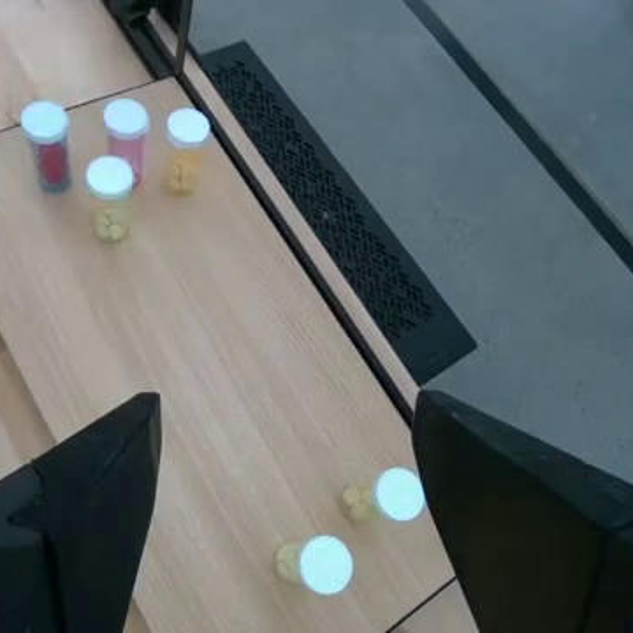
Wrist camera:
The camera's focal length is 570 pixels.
Q1. What translation, sideways and vertical only, points the jaws at the pink bottle @ (127, 115) (cm)?
A1. left: 8.0, up: 5.0

Q2. How far must the end effector move forward until its tips are level with the pink bottle @ (127, 115) (cm)? Just the number.
A2. 27.1

